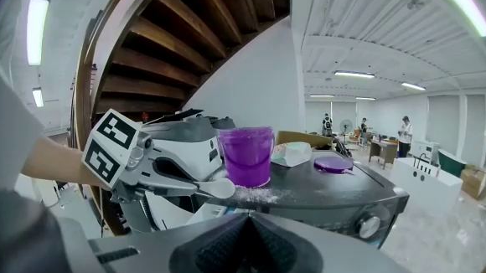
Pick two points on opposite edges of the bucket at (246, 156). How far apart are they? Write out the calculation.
Physical size ≈ 13.1 cm
Edge pixels: (224, 157), (270, 157)
Apparent size = 270 - 224 = 46 px
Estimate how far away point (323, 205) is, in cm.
24.6
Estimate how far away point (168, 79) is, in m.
1.193
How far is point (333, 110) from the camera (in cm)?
470.0
